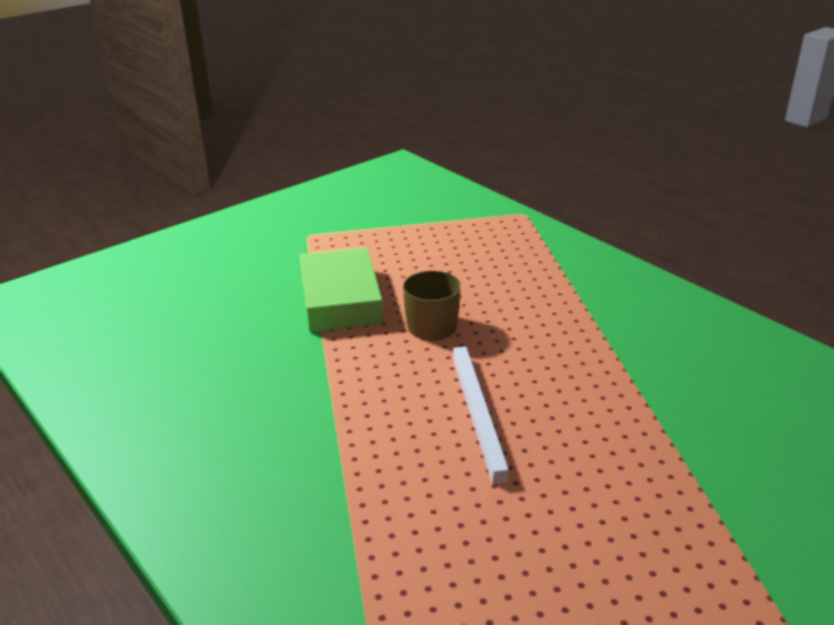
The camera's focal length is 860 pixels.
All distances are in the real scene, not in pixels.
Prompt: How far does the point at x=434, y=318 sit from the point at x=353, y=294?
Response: 9.2 cm

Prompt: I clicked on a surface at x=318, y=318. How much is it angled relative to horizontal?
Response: 90 degrees

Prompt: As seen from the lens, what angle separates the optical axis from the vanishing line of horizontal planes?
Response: 33 degrees

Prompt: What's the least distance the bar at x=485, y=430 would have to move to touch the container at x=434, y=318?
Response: 3.3 cm

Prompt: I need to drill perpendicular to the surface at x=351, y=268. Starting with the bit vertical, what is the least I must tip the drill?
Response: 0 degrees

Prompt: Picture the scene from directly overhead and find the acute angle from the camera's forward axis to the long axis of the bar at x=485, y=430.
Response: 8 degrees

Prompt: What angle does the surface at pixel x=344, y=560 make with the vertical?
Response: 90 degrees

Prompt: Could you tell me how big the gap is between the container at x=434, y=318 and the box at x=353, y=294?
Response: 2.2 cm

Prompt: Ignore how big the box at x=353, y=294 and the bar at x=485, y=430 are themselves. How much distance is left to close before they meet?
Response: 9.3 cm

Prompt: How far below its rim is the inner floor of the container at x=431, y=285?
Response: 4.4 cm

